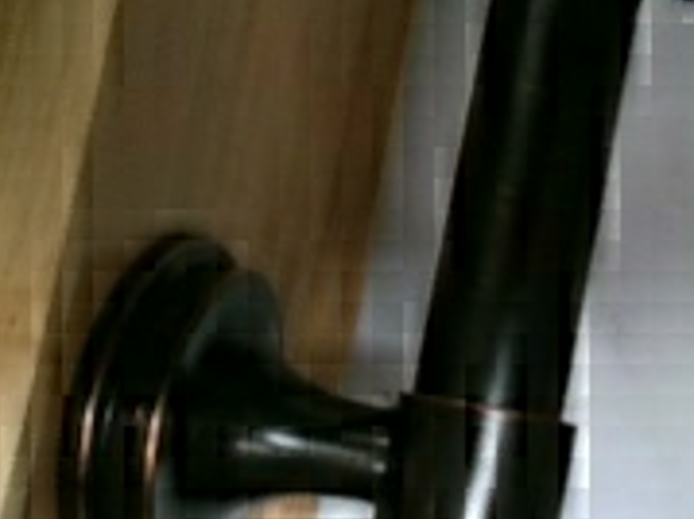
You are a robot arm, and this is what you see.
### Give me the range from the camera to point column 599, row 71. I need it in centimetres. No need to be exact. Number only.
16

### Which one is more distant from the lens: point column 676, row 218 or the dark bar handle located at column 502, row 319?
point column 676, row 218

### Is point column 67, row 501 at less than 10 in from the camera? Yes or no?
Yes

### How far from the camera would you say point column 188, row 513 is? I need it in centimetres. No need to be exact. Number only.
16

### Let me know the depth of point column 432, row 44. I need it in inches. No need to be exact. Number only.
10

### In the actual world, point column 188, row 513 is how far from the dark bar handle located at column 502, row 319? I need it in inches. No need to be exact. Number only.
2

